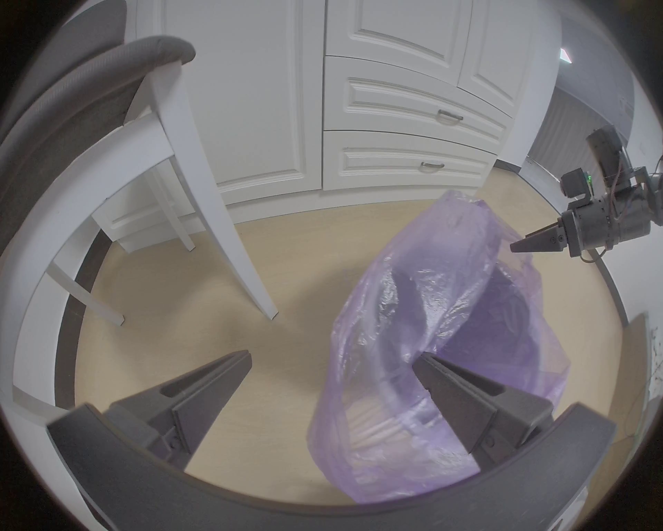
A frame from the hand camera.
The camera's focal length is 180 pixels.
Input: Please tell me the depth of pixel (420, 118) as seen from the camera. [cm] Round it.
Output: 39 cm
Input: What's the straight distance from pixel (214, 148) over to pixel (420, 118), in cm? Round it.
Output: 56 cm
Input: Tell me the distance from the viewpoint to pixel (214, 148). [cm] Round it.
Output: 34 cm
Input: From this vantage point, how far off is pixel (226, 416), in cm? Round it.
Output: 25 cm
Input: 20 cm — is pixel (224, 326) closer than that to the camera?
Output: no
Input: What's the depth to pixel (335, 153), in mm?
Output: 444 mm
